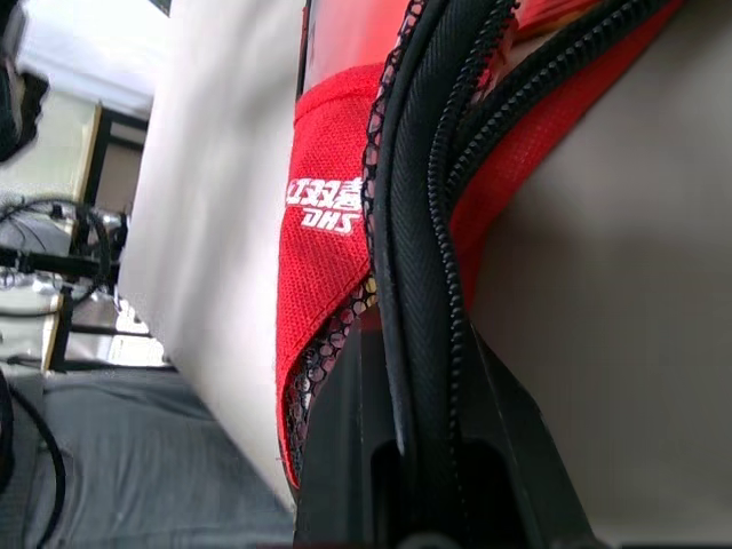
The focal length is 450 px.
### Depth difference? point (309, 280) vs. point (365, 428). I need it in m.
0.050 m

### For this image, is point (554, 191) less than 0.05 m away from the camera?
no

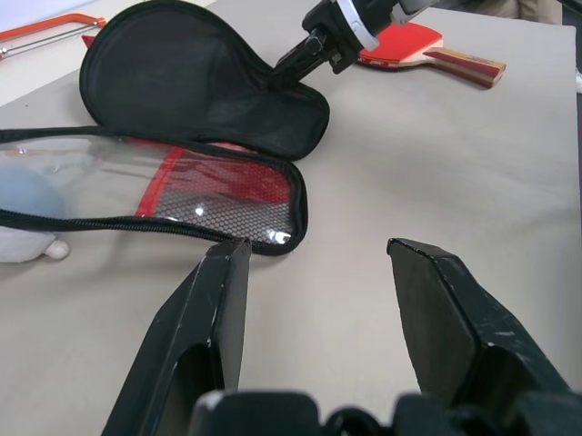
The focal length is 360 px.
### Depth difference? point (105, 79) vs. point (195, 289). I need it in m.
0.255 m

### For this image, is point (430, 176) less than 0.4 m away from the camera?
yes

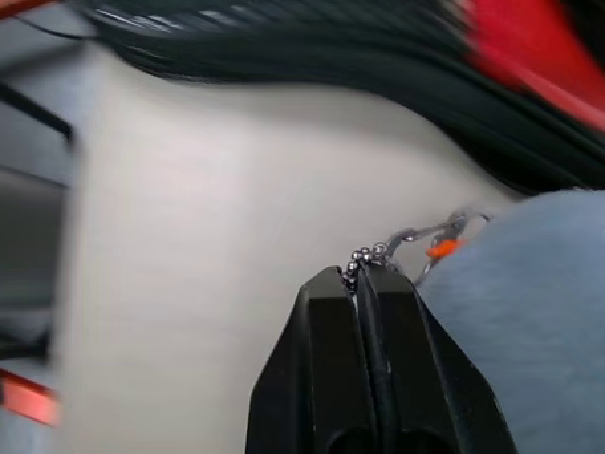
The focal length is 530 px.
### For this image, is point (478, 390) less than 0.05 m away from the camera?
no

